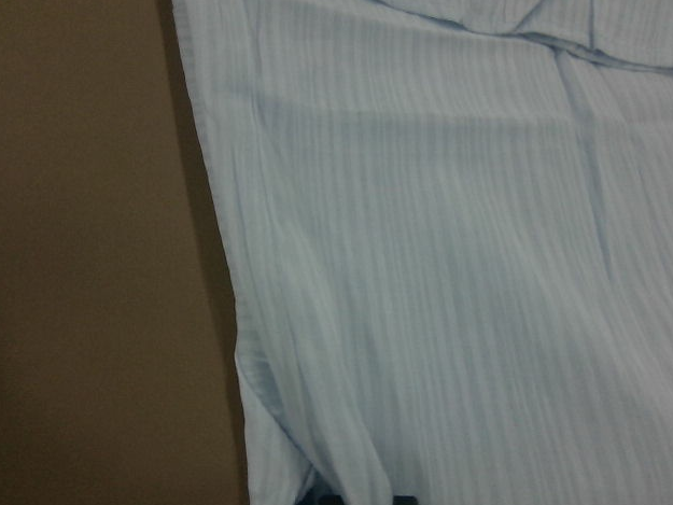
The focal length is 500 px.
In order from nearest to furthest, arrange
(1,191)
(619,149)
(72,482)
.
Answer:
1. (72,482)
2. (1,191)
3. (619,149)

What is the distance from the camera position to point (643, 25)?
23.6 cm

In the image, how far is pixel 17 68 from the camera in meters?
0.193

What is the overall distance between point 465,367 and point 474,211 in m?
0.061

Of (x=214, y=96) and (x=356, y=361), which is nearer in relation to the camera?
(x=356, y=361)

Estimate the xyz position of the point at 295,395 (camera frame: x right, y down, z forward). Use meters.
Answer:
(-0.013, 0.046, 0.160)

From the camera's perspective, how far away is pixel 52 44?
19.8 cm

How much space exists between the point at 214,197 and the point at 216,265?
1.01 inches

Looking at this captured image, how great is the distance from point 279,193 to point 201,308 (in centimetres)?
5.1

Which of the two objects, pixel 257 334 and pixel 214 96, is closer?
pixel 257 334

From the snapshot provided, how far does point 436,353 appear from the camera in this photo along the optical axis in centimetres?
17.6

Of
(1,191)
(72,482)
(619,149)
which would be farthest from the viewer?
(619,149)

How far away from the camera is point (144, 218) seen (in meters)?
0.180

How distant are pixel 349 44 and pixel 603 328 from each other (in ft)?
0.497

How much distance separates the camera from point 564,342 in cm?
17.9

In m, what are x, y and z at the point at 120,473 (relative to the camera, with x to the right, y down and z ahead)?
(-0.067, 0.068, 0.153)

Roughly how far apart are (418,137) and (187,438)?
140 millimetres

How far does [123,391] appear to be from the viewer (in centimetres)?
16.1

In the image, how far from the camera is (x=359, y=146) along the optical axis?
0.652 feet

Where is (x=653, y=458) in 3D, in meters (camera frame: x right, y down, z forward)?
(0.108, 0.070, 0.169)

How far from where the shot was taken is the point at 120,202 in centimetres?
18.1

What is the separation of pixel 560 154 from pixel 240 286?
141 mm

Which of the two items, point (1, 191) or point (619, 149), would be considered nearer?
point (1, 191)
